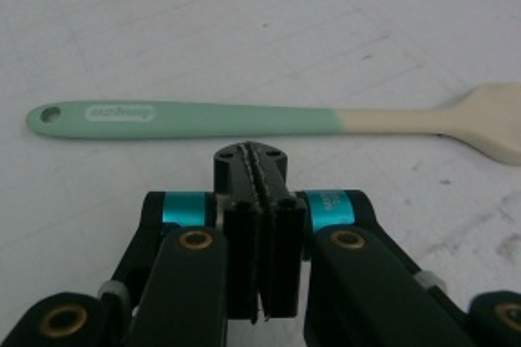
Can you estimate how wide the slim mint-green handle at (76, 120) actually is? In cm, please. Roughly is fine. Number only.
1
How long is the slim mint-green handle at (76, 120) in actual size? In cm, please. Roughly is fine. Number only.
11
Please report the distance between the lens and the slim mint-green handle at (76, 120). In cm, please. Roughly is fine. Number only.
13
